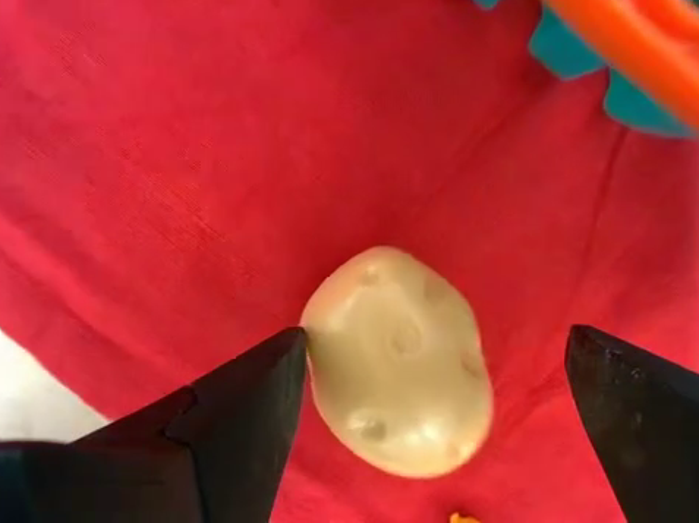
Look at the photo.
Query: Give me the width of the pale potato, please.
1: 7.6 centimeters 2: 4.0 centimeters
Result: 2: 4.0 centimeters
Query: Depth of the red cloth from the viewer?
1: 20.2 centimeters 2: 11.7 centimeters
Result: 2: 11.7 centimeters
